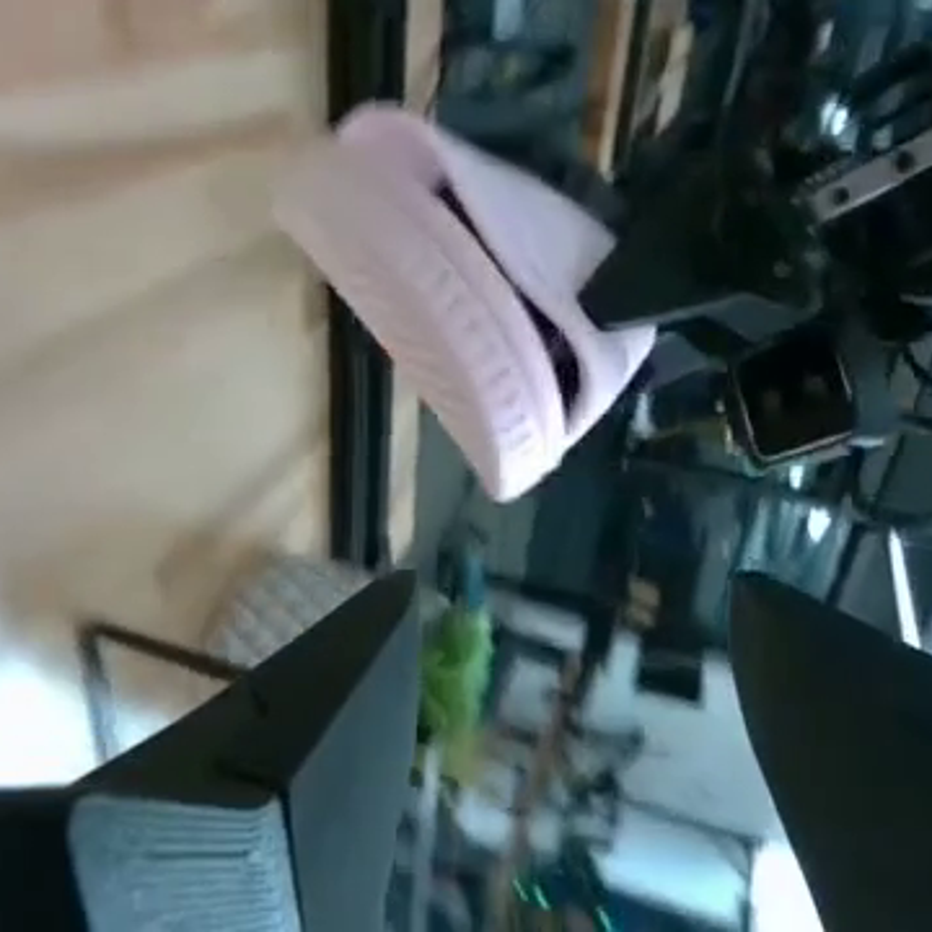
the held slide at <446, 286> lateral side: left
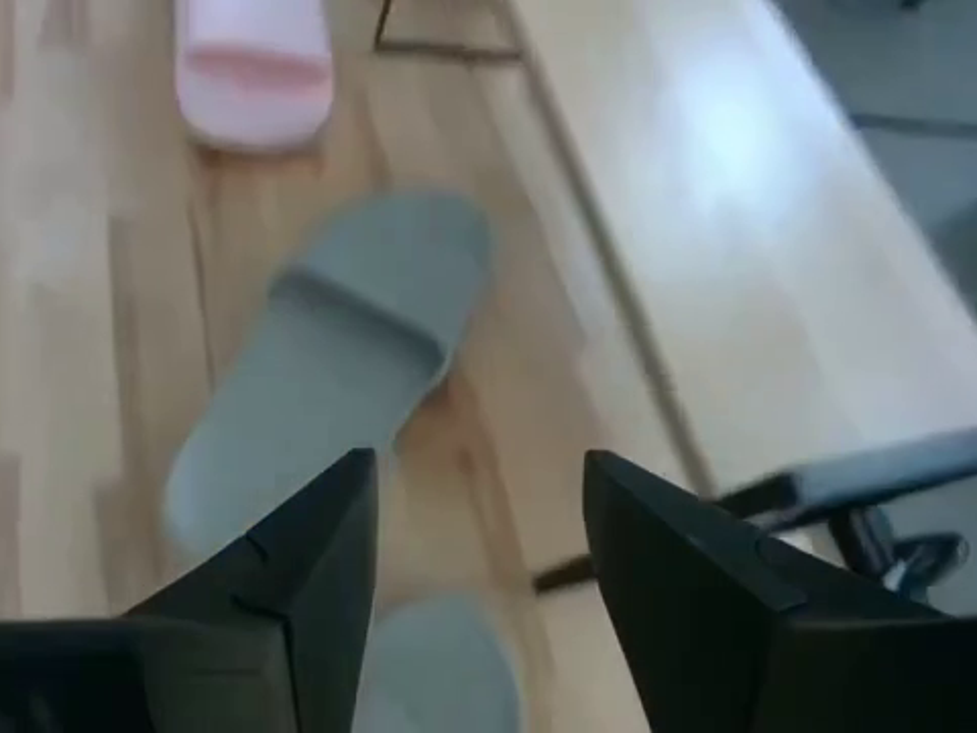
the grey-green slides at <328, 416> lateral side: left
